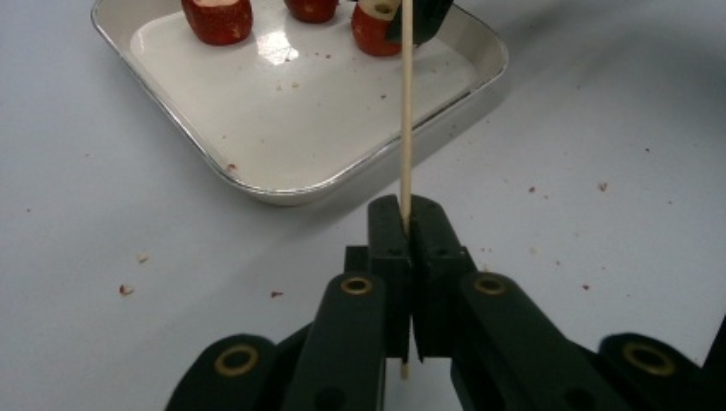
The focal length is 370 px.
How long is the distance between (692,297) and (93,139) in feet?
0.78

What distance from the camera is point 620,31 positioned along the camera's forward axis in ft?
0.77

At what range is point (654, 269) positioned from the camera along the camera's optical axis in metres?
0.14

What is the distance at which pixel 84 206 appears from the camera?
5.16 inches

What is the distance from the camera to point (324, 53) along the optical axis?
0.607ft

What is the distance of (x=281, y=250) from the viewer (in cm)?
13.0

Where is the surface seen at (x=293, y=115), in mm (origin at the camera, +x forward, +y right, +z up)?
(161, -30, 39)

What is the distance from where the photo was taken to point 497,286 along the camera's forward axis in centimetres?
6.9

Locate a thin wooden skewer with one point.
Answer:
(406, 103)

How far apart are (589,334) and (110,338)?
0.15m

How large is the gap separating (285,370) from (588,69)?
0.748 ft

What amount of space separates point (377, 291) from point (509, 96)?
0.16 metres

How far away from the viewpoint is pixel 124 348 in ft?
0.35

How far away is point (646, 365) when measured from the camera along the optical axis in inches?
2.11

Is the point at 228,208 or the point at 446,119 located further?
the point at 446,119

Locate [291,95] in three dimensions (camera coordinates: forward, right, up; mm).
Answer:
(168, -32, 50)

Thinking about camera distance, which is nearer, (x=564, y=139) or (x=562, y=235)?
(x=562, y=235)

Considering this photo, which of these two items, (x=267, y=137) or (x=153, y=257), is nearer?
(x=153, y=257)
